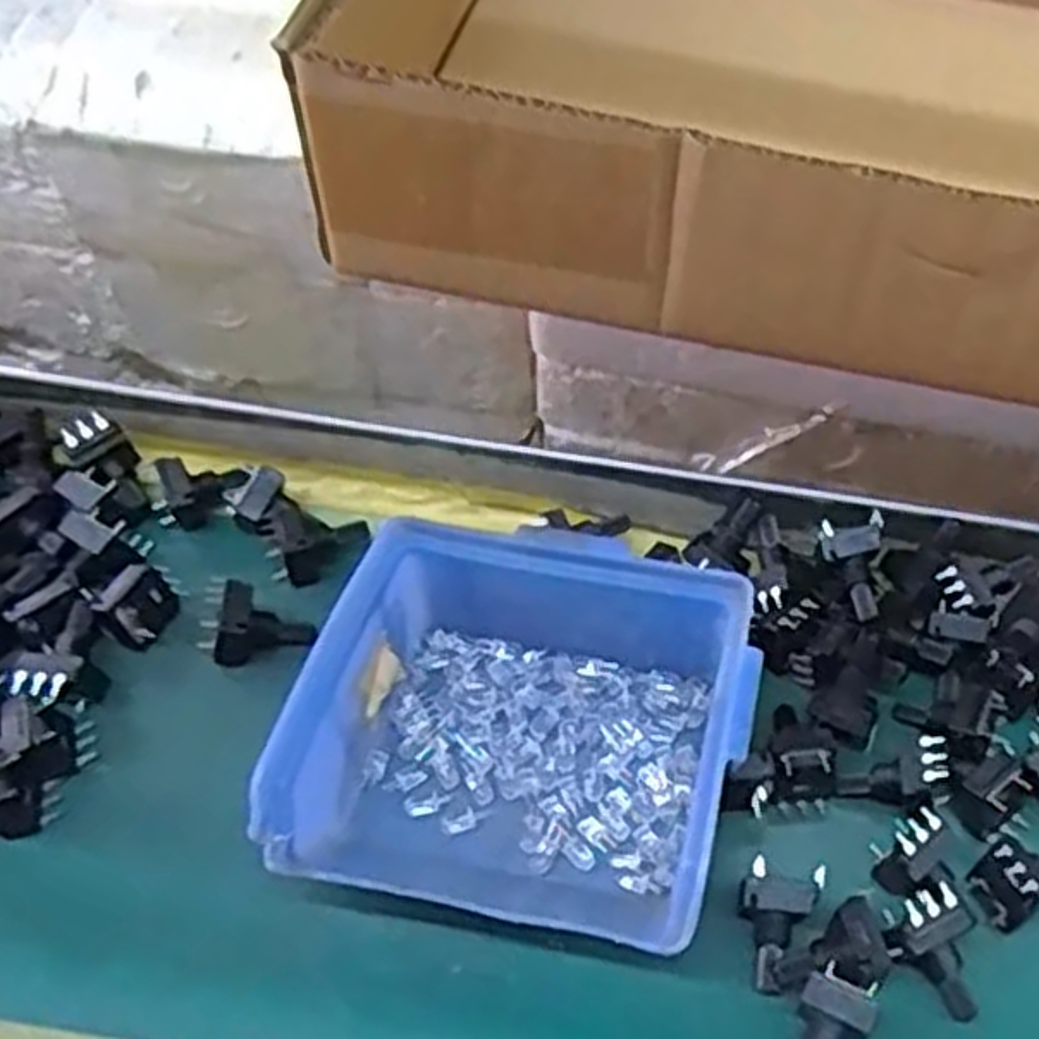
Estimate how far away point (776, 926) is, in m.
0.28
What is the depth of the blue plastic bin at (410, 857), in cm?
29.2
